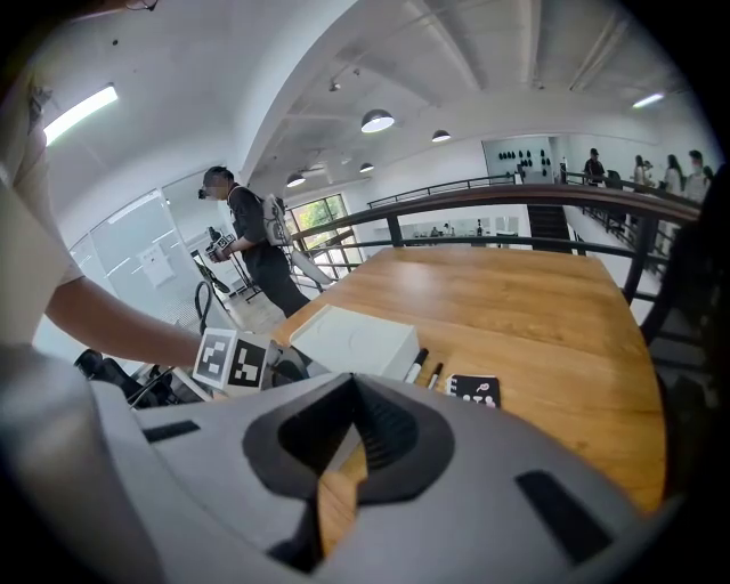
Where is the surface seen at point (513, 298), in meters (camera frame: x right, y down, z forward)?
(0.389, 0.018, 0.344)

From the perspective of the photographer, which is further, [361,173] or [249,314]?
[361,173]

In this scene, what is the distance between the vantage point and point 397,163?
18.599 ft

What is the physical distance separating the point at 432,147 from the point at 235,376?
732.2cm

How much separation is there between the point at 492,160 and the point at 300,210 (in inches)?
267.26

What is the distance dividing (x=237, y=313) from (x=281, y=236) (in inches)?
119.54

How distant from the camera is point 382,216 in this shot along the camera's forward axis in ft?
3.320

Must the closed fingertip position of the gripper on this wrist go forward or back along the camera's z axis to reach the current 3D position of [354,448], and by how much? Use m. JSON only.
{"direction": "forward", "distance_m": 0.090}

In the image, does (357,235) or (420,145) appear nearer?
(420,145)

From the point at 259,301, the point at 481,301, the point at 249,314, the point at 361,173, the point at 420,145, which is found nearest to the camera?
the point at 481,301

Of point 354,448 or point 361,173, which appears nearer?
point 354,448

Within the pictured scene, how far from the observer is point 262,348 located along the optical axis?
203 millimetres

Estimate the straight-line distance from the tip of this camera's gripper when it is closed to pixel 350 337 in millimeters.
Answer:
232

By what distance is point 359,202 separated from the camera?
22.222 ft

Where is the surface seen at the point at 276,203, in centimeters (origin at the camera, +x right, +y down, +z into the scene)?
(-57.6, -62.4, 108.4)

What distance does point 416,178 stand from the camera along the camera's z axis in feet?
18.473

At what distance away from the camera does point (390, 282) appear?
62.3 centimetres

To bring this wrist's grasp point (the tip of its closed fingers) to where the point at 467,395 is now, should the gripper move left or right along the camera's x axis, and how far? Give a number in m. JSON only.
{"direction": "right", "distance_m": 0.177}

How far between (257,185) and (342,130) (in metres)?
2.911

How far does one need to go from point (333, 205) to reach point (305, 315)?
694.7 cm

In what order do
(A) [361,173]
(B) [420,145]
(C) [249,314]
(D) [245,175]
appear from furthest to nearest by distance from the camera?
1. (A) [361,173]
2. (B) [420,145]
3. (C) [249,314]
4. (D) [245,175]

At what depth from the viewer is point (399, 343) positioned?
0.272 m

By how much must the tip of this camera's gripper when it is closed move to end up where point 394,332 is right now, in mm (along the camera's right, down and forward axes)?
(72, 21, 194)

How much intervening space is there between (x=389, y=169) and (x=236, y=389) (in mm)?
7781

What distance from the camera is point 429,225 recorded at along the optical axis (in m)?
6.024

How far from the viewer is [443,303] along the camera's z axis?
42.8 cm

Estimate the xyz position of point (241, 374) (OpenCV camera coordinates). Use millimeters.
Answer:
(-132, 95, 163)
